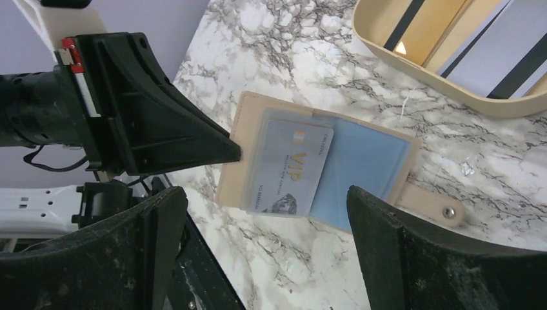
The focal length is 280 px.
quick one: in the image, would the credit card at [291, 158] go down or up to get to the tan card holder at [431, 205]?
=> Down.
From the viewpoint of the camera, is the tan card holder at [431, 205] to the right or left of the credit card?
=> Right.
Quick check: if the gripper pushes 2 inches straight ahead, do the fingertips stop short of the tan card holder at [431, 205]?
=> No.
